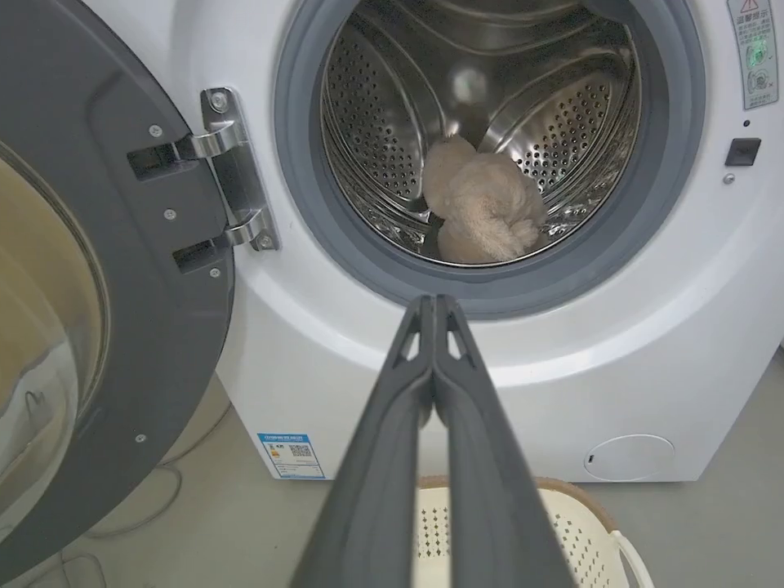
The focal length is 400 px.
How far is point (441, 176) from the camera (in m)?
0.535
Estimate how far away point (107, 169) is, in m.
0.250
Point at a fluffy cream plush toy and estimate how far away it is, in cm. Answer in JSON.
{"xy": [479, 193], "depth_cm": 46.6}
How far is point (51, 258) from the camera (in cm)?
22.2
